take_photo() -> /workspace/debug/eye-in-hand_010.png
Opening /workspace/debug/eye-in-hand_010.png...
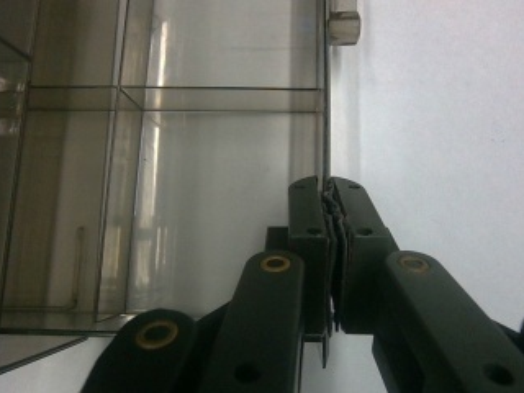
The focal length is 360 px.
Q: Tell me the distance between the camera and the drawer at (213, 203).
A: about 12.8cm
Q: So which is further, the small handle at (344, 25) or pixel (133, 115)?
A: pixel (133, 115)
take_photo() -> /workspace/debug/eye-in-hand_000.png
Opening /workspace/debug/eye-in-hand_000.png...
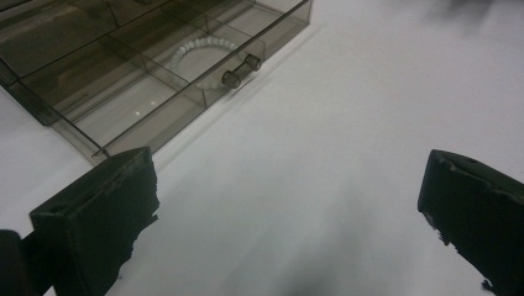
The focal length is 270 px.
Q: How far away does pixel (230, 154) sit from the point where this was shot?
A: about 17.6cm
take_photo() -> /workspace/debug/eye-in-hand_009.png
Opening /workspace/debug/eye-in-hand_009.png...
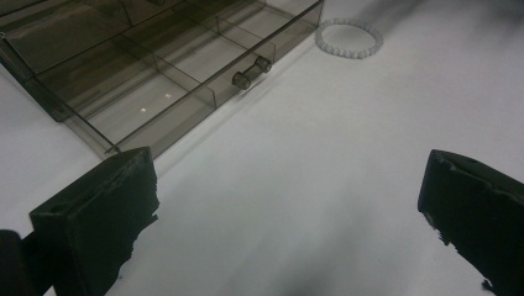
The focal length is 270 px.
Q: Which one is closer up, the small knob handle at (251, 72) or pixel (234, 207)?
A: pixel (234, 207)
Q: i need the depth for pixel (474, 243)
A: about 6.6cm
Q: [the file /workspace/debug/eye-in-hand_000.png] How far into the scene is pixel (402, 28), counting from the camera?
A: about 26.6cm
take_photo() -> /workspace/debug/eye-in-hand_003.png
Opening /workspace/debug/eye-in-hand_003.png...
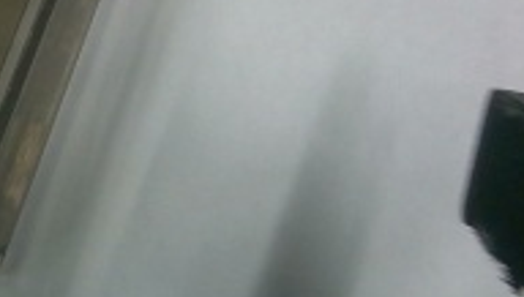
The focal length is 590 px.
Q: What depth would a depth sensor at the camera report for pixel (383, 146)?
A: about 15.0cm
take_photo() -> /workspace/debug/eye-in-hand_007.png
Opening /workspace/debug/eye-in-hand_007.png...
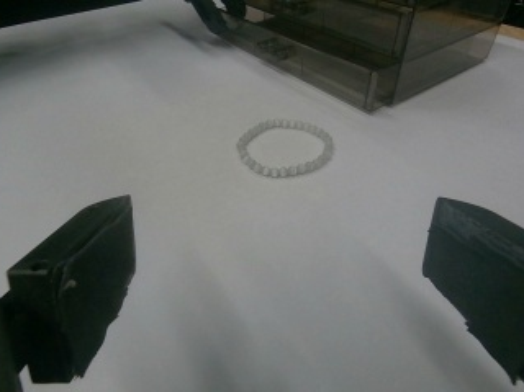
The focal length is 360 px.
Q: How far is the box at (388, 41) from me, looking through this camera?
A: about 25.8cm
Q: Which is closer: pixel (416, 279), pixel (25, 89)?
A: pixel (416, 279)
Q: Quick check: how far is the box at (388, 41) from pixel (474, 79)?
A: about 10.5cm
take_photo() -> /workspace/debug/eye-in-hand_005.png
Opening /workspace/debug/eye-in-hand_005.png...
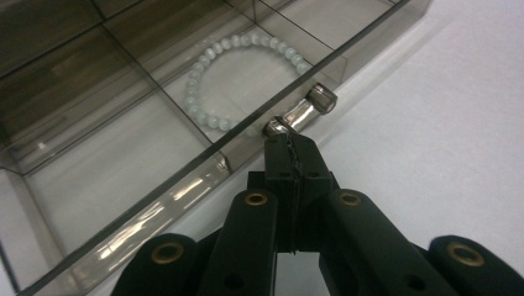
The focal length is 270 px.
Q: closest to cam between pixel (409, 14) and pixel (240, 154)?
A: pixel (240, 154)
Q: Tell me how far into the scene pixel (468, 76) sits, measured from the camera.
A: about 13.6cm
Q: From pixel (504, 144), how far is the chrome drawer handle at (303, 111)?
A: about 9.1cm
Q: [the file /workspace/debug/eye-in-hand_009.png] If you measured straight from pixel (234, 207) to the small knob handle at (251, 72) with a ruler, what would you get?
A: about 10.4cm
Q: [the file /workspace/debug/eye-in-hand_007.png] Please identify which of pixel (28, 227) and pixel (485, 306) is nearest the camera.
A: pixel (485, 306)
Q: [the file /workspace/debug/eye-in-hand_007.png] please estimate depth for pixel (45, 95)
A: about 31.9cm
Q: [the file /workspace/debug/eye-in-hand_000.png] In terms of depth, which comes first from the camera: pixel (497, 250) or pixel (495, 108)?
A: pixel (497, 250)
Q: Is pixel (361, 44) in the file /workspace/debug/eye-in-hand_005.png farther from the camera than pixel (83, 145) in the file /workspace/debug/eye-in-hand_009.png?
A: no
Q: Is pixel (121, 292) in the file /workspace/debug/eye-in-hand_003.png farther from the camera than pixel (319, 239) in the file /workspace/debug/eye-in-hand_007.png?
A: no
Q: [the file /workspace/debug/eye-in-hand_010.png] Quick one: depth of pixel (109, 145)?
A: about 13.6cm
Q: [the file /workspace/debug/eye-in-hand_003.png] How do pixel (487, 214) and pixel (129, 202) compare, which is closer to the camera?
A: pixel (487, 214)
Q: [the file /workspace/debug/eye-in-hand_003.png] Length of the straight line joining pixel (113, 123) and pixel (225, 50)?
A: about 3.4cm
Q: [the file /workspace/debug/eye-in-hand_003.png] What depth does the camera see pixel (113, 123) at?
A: about 14.8cm
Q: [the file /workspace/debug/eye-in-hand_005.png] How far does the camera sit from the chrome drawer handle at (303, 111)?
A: about 11.5cm
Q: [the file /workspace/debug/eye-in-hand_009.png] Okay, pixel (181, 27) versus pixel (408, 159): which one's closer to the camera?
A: pixel (408, 159)
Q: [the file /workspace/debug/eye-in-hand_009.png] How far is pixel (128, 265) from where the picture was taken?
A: about 13.6cm
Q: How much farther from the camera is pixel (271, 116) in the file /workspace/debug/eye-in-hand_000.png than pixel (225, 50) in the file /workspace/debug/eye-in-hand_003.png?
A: 4.4cm
